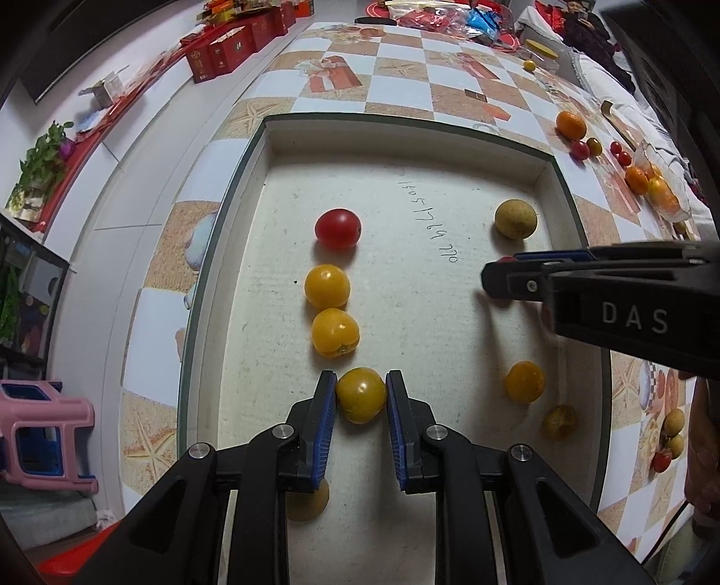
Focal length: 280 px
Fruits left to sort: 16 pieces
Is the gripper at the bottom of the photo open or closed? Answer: It is closed around a small yellow fruit.
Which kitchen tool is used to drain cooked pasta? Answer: A colander
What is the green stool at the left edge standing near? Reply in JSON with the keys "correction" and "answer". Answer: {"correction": "The stool at the left edge is pink, not green.", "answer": "It stands on the floor near the table."}
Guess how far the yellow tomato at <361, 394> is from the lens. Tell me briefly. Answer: Depth: 10.8 cm.
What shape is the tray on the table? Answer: Rectangular
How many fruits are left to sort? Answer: 16 pieces
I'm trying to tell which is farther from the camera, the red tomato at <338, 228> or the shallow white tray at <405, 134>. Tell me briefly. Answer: I think the shallow white tray.
